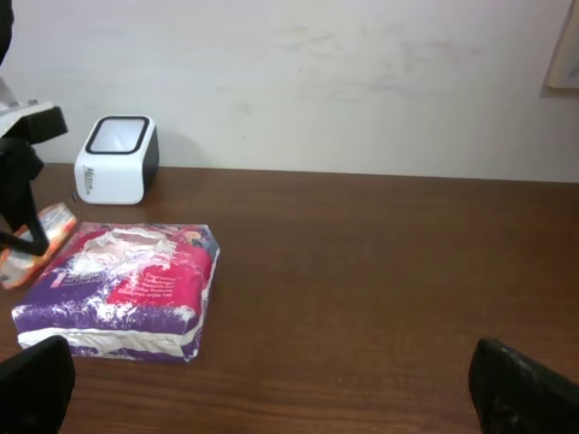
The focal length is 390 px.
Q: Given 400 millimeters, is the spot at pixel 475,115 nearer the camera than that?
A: no
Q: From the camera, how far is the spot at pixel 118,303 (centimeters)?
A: 27.0 centimeters
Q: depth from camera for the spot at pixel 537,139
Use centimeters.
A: 58.8 centimeters
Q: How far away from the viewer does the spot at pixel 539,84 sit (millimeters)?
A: 550 millimeters
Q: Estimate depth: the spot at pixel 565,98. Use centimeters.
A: 55.7 centimeters
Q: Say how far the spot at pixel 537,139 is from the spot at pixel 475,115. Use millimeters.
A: 100 millimeters
